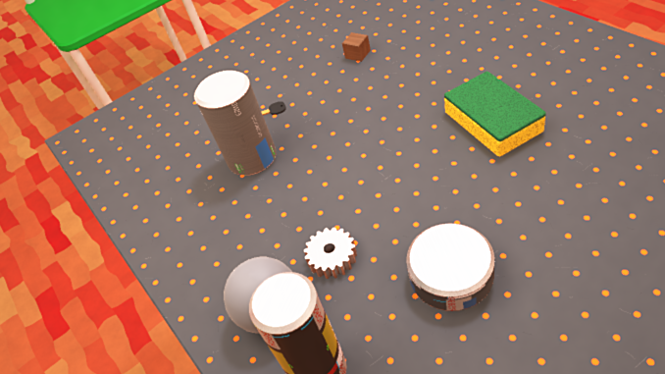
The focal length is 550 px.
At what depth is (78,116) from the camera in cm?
219.4

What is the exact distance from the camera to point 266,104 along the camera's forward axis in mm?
803

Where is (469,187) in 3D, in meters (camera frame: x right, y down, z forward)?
(0.158, 0.001, 0.624)

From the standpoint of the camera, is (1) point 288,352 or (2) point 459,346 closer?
(1) point 288,352

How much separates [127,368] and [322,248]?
103.4 cm

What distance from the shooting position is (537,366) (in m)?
0.48

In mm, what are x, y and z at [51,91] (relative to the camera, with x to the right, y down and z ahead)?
(-1177, -400, 2356)

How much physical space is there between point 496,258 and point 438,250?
68 mm

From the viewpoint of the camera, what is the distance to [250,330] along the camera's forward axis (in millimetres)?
522

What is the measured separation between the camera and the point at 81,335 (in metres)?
1.50

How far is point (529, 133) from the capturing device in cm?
64.3

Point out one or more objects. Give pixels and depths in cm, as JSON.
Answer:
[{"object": "gear", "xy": [332, 260], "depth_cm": 57.6}, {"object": "can", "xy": [450, 266], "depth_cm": 52.1}, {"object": "cube", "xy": [356, 46], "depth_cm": 80.7}]

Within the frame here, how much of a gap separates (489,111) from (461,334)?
280mm

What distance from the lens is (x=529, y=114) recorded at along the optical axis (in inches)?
25.12

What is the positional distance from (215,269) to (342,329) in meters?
0.17

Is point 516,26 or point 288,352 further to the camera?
point 516,26

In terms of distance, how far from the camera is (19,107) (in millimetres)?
2323

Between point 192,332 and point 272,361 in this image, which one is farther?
point 192,332
